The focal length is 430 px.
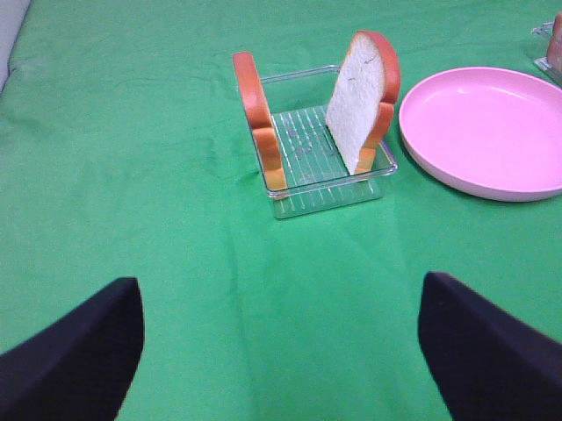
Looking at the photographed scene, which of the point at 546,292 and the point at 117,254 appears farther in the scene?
the point at 117,254

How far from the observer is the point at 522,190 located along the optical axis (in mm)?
427

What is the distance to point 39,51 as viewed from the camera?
0.70m

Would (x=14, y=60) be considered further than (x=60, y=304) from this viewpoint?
Yes

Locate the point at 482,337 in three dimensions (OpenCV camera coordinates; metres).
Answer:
(0.042, 0.030, 0.090)

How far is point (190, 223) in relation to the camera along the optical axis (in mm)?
454

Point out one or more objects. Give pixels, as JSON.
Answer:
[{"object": "clear ribbed plastic tray", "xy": [325, 197]}]

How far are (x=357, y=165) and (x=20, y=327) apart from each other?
355 mm

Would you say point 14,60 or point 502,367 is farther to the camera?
point 14,60

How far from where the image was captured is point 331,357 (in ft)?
1.17

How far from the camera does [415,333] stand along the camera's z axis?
0.36 m

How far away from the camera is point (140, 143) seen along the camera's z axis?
1.778ft

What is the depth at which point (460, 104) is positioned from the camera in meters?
0.55

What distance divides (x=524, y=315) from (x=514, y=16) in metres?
0.53

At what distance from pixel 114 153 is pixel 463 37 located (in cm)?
53.3

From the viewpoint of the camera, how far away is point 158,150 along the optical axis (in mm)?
532

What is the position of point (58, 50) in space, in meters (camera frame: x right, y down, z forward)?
(-0.353, -0.225, 0.699)

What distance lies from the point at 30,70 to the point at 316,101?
17.42 inches
